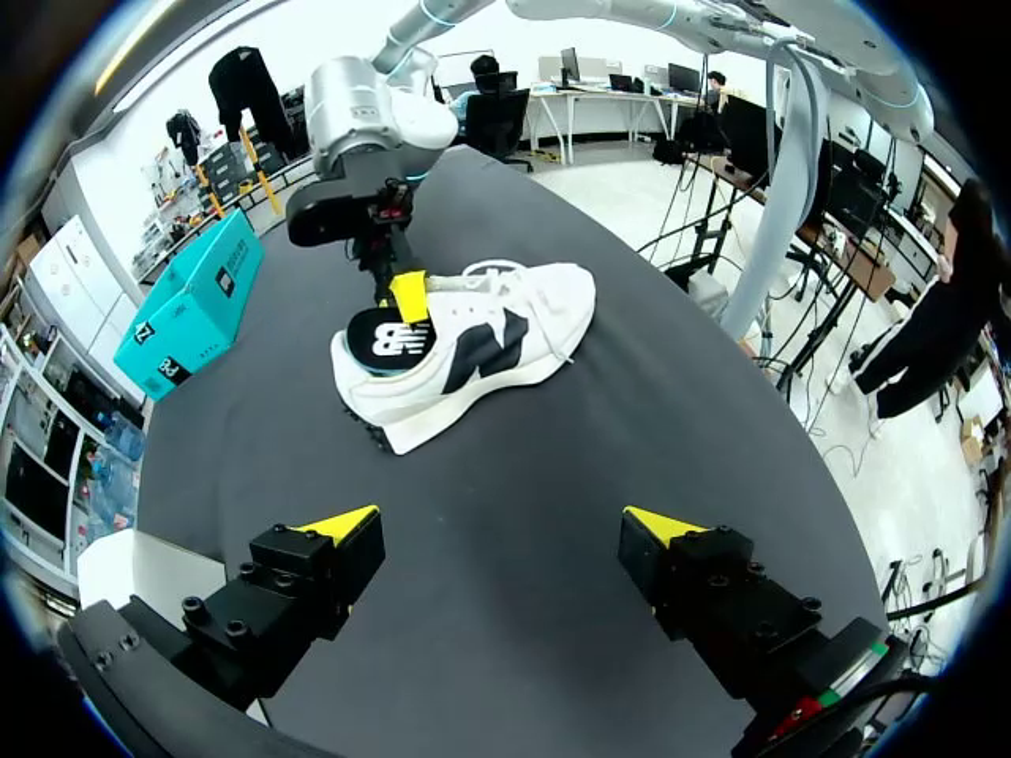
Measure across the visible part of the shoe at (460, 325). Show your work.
Actual size ≈ 12.0 cm
Opposite edges: (434, 276), (494, 389)
Size in the image = √((494 - 434)² + (389 - 276)²) = 128 px
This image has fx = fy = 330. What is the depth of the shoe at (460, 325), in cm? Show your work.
Depth = focal length × actual size / size in the image = 330 × 12.0 / 128 = 30.9 cm
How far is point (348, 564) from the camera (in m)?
0.074
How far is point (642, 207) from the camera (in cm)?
201.0
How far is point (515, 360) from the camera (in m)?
0.311
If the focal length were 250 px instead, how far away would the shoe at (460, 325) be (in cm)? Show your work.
Depth = focal length × actual size / size in the image = 250 × 12.0 / 128 = 23.4 cm
